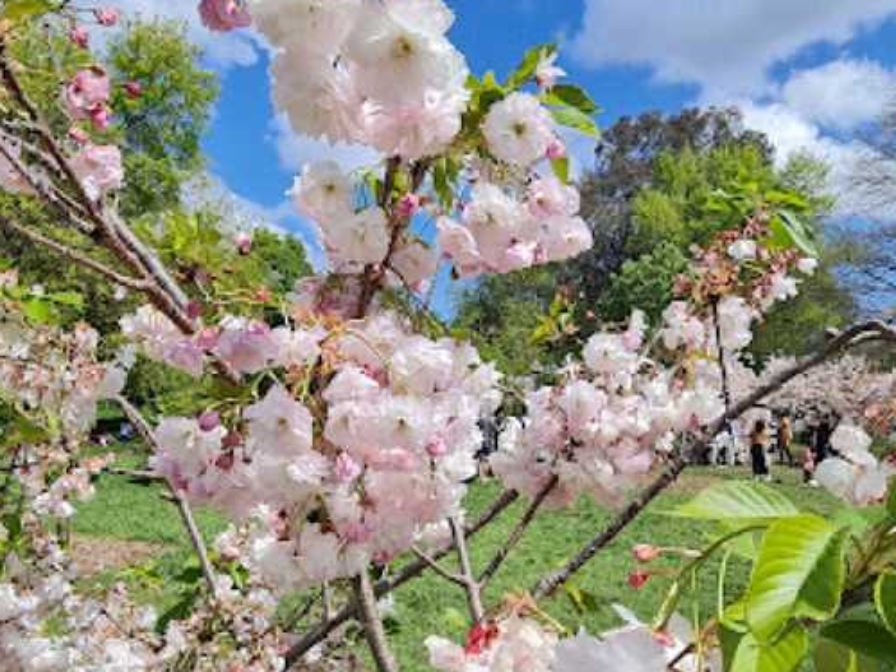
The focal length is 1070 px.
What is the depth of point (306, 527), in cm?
74.3
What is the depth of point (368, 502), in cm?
72.4
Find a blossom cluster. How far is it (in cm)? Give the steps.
Pixel: (336, 450)
Endpoints: (203, 504), (494, 381)
Span in the image = √((494 − 203)² + (504 − 381)²) = 316 px
Physical span ≈ 21.2 cm
Depth = focal length × physical span / span in the image = 1070 × 21.2 / 316 = 71.8 cm
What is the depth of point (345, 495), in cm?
71.0
